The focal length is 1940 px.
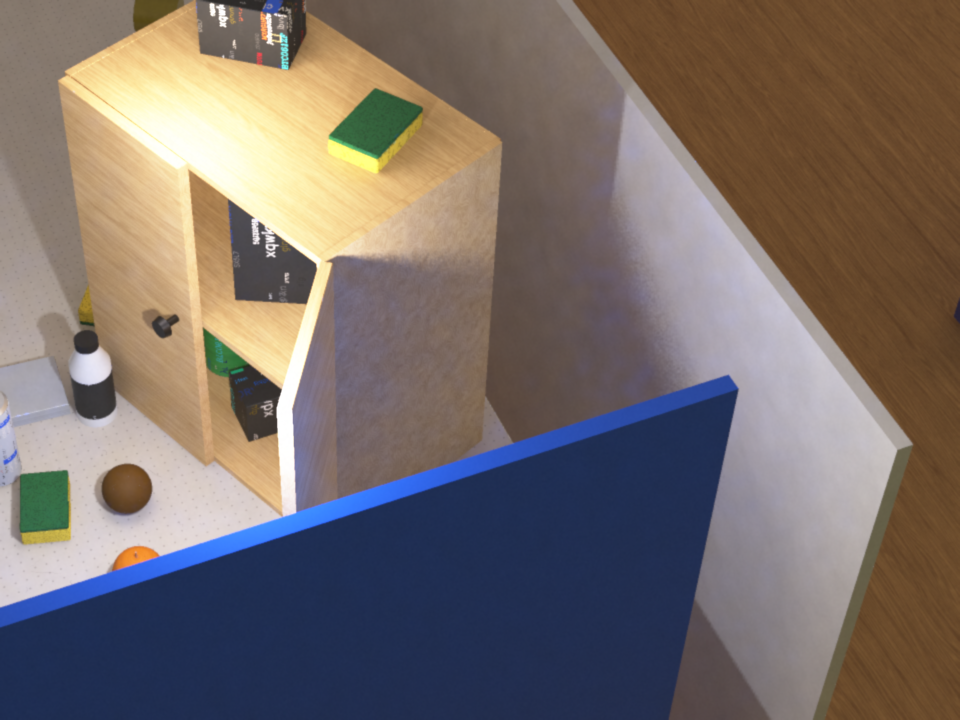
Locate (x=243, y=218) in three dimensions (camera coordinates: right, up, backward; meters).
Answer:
(-0.267, 0.160, -2.193)

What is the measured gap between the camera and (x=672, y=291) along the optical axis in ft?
8.159

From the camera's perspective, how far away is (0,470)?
2.388 metres

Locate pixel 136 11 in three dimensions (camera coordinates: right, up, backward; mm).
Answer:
(-449, 456, -2535)

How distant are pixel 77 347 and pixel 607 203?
2.382 feet

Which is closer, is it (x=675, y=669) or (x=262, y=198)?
(x=262, y=198)

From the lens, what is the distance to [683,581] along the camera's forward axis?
2.070m

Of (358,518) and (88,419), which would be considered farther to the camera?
(88,419)

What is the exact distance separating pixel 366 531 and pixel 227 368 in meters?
0.807

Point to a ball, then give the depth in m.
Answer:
[126, 488], 2.352 m

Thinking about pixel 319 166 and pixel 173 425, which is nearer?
pixel 319 166

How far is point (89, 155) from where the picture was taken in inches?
87.08

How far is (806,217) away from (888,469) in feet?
5.835

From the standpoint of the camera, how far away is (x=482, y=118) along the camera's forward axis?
116.41 inches

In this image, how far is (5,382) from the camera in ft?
8.219

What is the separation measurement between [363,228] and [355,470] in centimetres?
37.5

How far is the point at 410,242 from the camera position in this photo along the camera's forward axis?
2098 mm

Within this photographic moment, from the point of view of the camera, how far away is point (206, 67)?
2.193m
